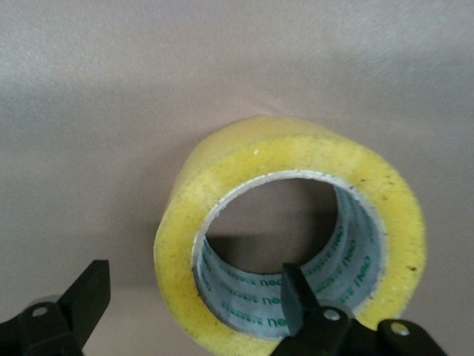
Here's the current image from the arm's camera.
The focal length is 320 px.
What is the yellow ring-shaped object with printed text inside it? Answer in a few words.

A roll of packing tape

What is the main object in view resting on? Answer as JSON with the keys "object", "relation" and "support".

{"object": "roll of tape", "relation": "on", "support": "plain greyish-brown surface"}

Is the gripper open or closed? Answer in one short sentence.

The gripper is open.

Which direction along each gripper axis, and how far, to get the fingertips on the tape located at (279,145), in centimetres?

right by 3.3, up by 7.2, back by 4.5

